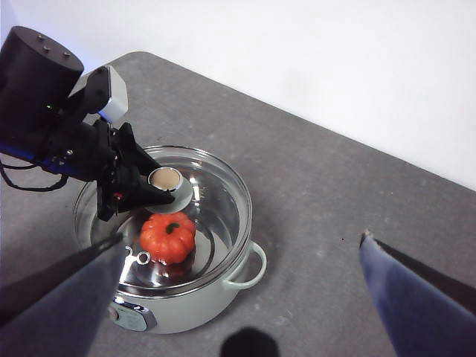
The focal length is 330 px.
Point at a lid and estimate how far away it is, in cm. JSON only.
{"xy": [216, 193], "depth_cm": 54.1}
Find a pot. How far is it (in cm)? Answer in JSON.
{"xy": [186, 306], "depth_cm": 41.4}
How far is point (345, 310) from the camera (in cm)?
53.3
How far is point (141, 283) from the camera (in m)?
0.47
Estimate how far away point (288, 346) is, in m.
0.49
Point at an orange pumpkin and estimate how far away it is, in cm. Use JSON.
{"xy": [167, 236], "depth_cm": 47.2}
